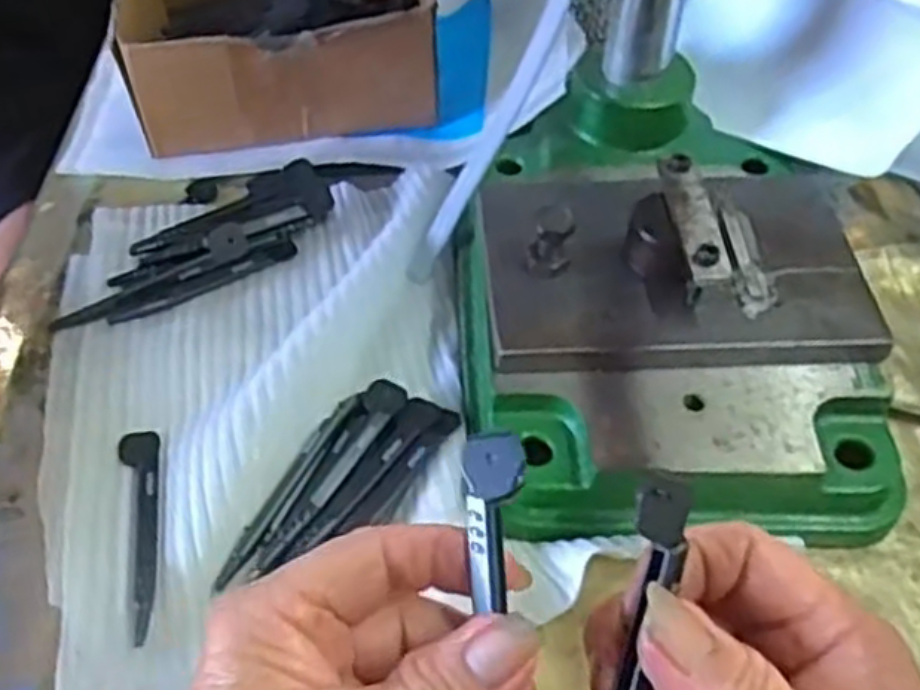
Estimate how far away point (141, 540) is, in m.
0.380
